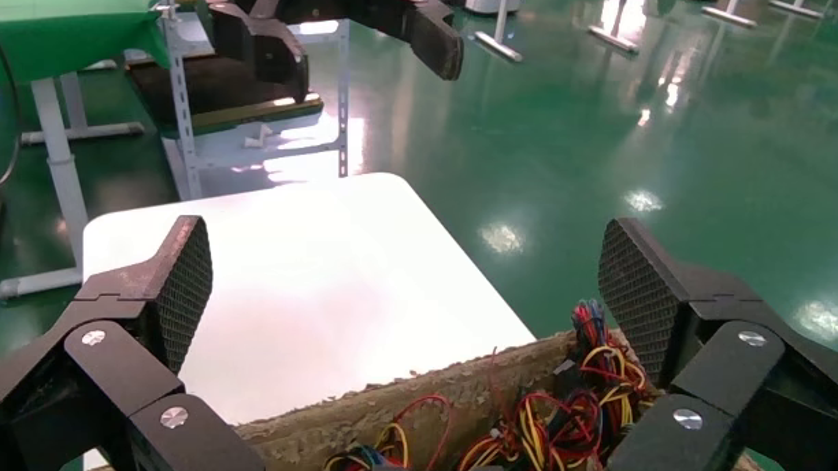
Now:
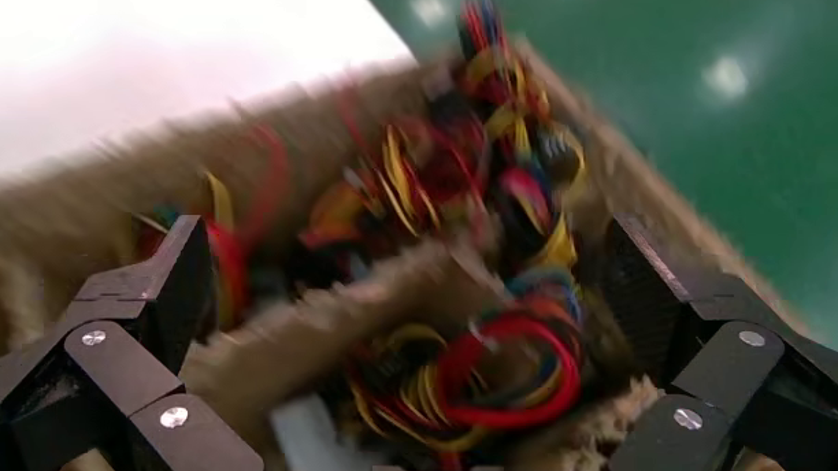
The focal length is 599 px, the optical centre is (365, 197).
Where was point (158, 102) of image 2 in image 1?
[299, 339]
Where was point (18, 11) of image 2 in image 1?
hidden
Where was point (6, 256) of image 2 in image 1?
out of view
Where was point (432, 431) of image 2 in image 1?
out of view
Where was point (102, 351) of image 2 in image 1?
on the gripper
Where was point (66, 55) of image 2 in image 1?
[226, 294]
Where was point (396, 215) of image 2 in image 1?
[532, 462]
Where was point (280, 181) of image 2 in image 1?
[439, 427]
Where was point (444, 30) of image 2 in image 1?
[523, 271]
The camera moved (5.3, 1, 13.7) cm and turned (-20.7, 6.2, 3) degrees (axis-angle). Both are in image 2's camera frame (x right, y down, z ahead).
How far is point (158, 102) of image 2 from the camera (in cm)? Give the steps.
Same point in image 1: (299, 339)
Lens distortion: small
Corrected for the turn = (299, 339) rotated by (20.7, -6.2, -3) degrees = (236, 125)
Disparity in x = 236 − 158 = 78 px
Pixels from centre = 236 − 365 = -129 px
Depth = (focal length × move right − pixels from centre × move ahead) ÷ disparity = (599 × 5.3 − (-129) × 13.7) ÷ 78 = (3174.7 − (-1767.3)) ÷ 78 = 4942 ÷ 78 = 63.4 cm
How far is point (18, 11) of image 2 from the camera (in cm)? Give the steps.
Same point in image 1: hidden, so can't triangulate
Depth by eye ≈ 72.1 cm
